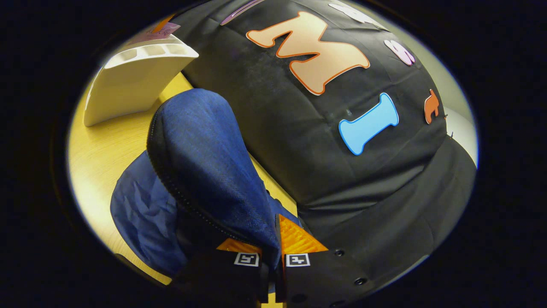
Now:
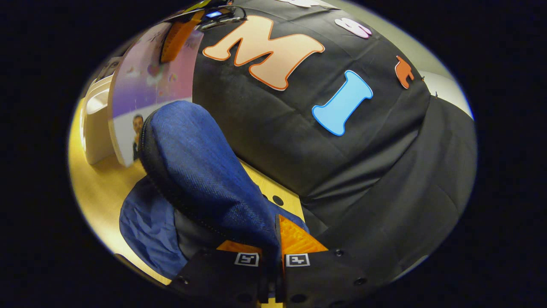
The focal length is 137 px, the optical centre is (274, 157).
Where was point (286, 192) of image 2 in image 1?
[286, 197]
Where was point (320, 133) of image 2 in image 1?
[339, 148]
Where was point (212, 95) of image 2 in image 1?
[242, 81]
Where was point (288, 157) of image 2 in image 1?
[300, 164]
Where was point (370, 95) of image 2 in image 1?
[395, 122]
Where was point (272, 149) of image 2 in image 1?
[286, 152]
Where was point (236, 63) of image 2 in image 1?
[279, 54]
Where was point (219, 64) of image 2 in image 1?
[259, 50]
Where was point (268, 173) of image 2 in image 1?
[274, 174]
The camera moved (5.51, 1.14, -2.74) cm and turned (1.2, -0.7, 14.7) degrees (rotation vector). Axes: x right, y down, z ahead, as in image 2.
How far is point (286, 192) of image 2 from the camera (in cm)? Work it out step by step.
Same point in image 1: (286, 197)
Lens distortion: too large to triangulate
Estimated depth ≈ 59.4 cm
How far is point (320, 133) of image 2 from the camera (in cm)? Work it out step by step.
Same point in image 1: (339, 148)
Lens distortion: too large to triangulate
Estimated depth ≈ 49.0 cm
